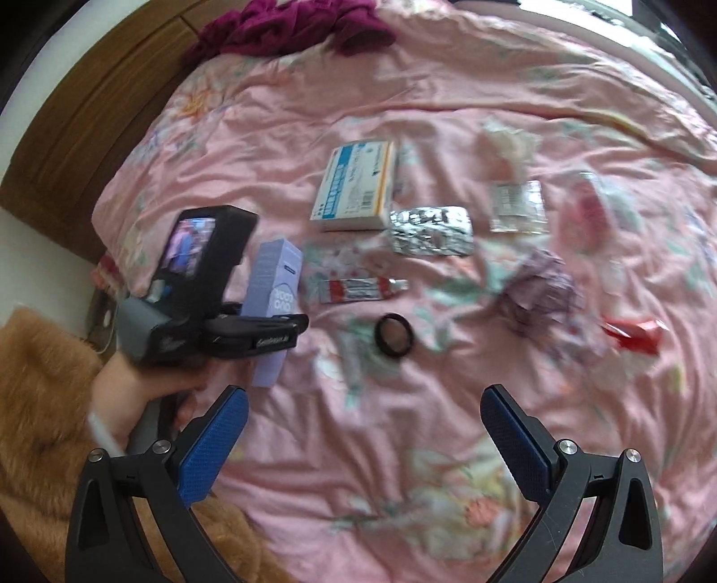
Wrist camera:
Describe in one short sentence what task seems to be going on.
Someone is using a hand-held gripper to grasp a purple box among small items spread on a bed.
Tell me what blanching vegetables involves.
Boiling them briefly, then cooling them in ice water
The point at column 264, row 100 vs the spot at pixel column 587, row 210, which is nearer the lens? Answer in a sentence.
That would be the spot at pixel column 587, row 210.
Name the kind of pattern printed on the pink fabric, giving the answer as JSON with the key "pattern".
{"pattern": "floral"}
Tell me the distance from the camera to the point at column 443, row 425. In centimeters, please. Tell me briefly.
Approximately 18.1 centimetres.
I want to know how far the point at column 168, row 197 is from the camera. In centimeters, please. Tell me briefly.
Roughly 31.4 centimetres.
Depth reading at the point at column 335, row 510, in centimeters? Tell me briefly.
Roughly 18.8 centimetres from the viewpoint.
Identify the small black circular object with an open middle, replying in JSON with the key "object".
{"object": "ring"}
